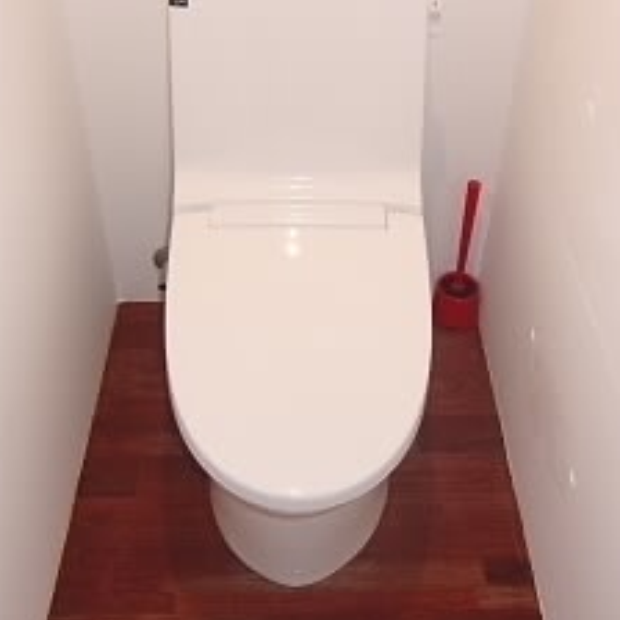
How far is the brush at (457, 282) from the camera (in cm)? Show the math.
Edge pixels: (468, 180), (463, 330)
Physical size parallel to the image plane ~ 31.7 cm
Apparent size = sqrt((468 - 463)**2 + (330 - 180)**2) = 150 px
Focal length ~ 830 px
Distance = focal length * physical size / apparent size = 830 * 31.7 / 150 = 175.4 cm
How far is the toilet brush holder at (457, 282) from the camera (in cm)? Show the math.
Edge pixels: (468, 180), (459, 330)
Physical size parallel to the image plane ~ 31.7 cm
Apparent size = sqrt((468 - 459)**2 + (330 - 180)**2) = 150 px
Distance = focal length * physical size / apparent size = 830 * 31.7 / 150 = 175.4 cm
